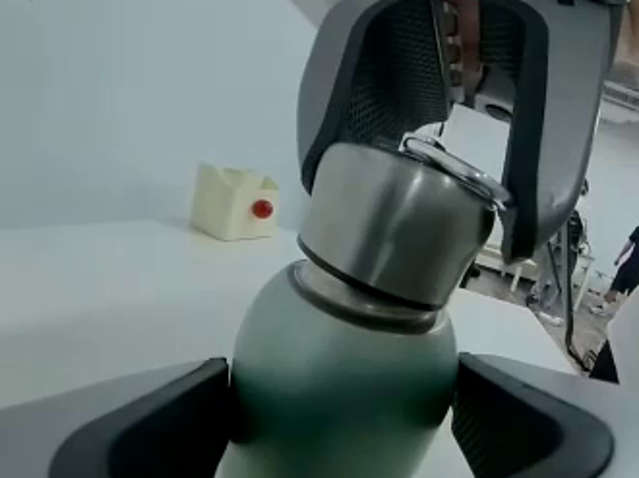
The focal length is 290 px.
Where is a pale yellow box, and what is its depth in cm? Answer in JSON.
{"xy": [221, 198], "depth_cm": 45.5}
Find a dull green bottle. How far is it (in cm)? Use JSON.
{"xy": [332, 453], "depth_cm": 7.9}
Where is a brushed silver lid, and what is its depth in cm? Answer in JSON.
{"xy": [390, 223], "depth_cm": 7.9}
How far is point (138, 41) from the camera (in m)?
0.402
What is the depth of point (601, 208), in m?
3.914
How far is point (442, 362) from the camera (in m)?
0.091
